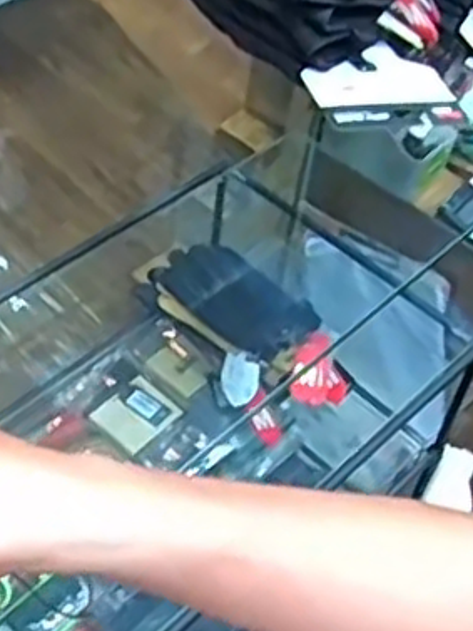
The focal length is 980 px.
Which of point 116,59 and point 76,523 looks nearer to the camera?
point 76,523

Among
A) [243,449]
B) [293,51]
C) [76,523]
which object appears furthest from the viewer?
[243,449]

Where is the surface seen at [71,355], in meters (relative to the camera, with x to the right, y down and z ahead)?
(-0.200, 0.048, 1.181)

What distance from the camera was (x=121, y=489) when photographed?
0.389 meters

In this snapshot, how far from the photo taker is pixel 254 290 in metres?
1.051

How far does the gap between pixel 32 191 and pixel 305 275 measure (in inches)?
42.28

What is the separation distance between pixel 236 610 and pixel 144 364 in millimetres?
775

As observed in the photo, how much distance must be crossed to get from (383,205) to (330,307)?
0.169 metres

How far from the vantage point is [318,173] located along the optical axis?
4.068 ft

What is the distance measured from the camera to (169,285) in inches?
42.47

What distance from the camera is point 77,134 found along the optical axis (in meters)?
2.411

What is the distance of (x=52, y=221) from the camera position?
2.205m

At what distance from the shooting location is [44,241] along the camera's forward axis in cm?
218.8

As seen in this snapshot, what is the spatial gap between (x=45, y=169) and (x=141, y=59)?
1.728ft

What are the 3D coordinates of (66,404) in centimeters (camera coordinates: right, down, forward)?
(-20.4, 10.5, 116.7)

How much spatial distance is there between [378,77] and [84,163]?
171.8cm

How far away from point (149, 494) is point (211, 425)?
0.722 metres

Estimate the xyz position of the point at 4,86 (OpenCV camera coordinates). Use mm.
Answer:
(-599, -590, 2464)

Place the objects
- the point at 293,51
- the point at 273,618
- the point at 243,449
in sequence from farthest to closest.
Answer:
the point at 243,449 > the point at 293,51 > the point at 273,618

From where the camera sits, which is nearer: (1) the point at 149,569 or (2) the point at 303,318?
(1) the point at 149,569

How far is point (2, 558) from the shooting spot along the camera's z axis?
14.56 inches

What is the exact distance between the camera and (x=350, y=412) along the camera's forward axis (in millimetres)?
1364

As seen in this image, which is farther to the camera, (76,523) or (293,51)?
(293,51)
